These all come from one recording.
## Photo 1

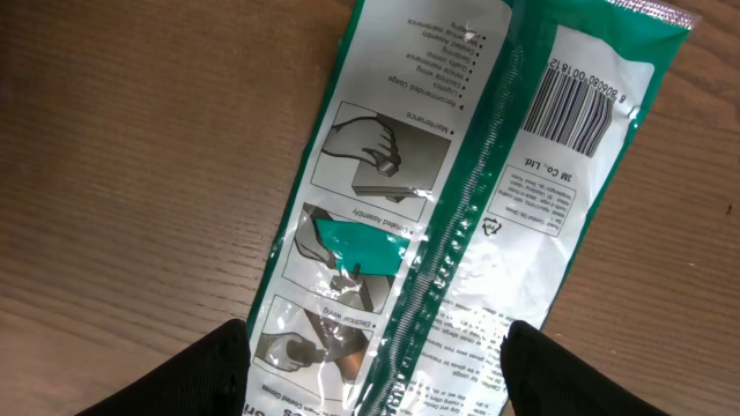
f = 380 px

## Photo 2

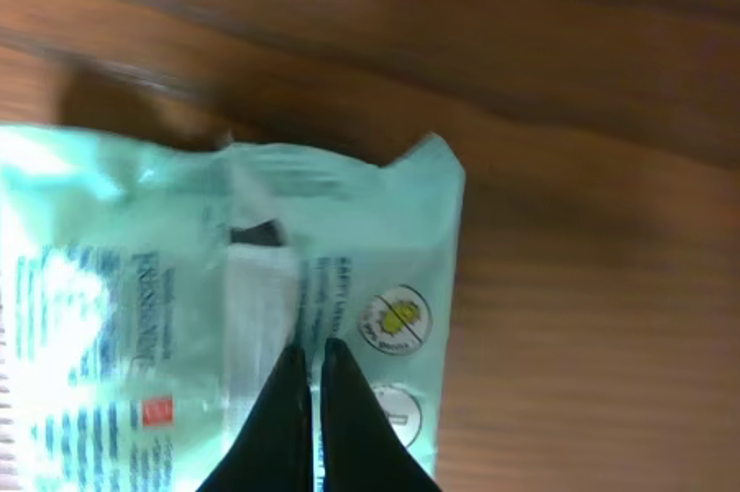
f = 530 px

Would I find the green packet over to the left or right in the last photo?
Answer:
left
